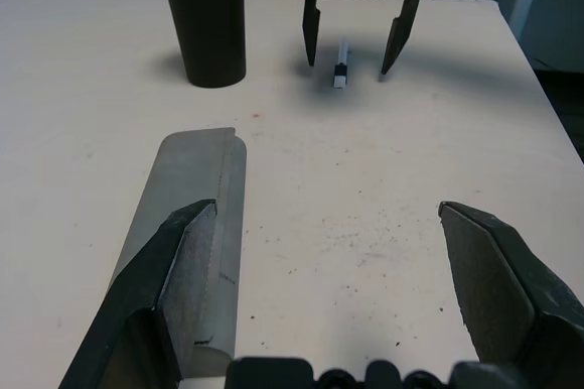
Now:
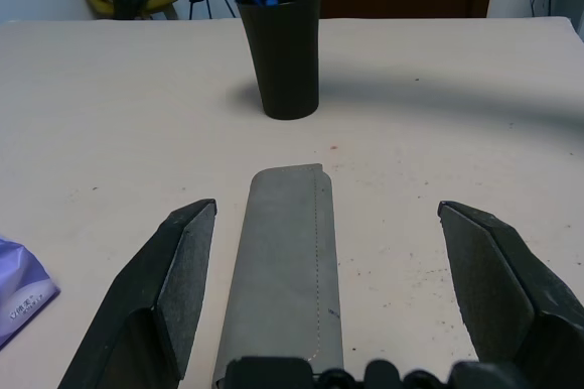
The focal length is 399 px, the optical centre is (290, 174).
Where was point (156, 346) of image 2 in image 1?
on the gripper
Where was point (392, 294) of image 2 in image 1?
[298, 260]
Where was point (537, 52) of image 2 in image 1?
[465, 31]
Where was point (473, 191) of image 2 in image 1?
[391, 159]
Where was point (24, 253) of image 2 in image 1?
out of view
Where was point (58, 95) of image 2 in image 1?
out of view
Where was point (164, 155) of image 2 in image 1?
[72, 121]
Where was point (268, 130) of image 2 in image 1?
[189, 97]
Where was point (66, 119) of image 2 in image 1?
out of view
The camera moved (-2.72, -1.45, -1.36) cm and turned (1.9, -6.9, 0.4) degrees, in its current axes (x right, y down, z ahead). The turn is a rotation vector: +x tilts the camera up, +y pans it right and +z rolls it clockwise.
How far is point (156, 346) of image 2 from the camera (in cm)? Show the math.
In image 1: it moves with the camera, so can't triangulate
Depth ≈ 7.9 cm
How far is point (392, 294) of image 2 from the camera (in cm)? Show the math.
In image 1: (298, 260)
Lens distortion: small
Corrected for the turn = (298, 260) rotated by (-1.9, 6.9, -0.4) degrees = (347, 275)
Disparity in x = 347 − 392 = -45 px
Pixels from centre = 347 − 290 = 57 px
Depth = (focal length × move right − pixels from centre × move ahead) / disparity = (399 × (-2.72) − 57 × (-1.36)) / (-45) = (-1085.28 − (-77.52)) / (-45) = -1007.76 / (-45) = 22.4 cm
